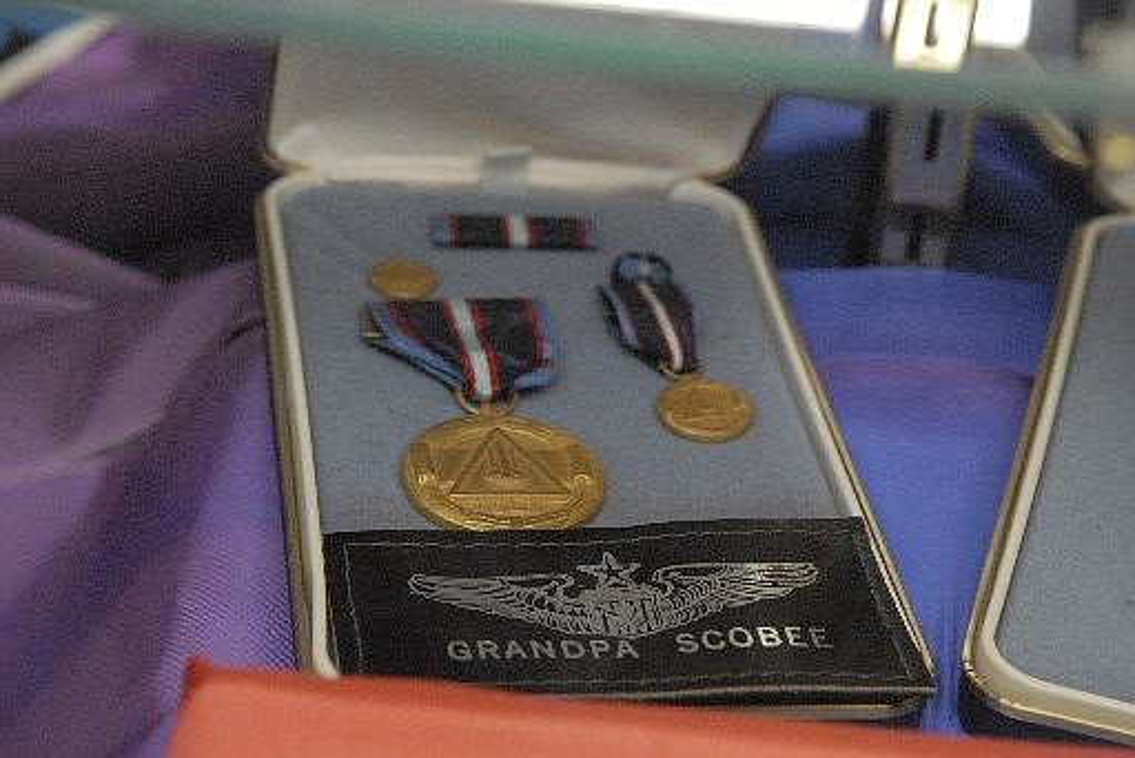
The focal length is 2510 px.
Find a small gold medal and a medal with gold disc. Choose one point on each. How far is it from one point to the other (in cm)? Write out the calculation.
Small gold medal: pixel (502, 475), depth ≈ 42.5 cm
Medal with gold disc: pixel (488, 431), depth ≈ 43.5 cm
Gap in the image plane ≈ 0.8 cm
Depth gap = 43.5 − 42.5 = 1.0 cm
Distance = √(gap in the image plane² + depth gap²) = √(0.8² + 1.0²) = 1.3 cm
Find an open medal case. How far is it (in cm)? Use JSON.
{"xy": [595, 397], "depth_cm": 45.2}
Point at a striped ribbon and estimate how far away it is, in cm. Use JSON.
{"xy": [471, 342], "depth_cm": 45.4}
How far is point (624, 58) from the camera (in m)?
0.31
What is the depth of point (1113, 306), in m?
0.47
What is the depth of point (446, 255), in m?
0.49
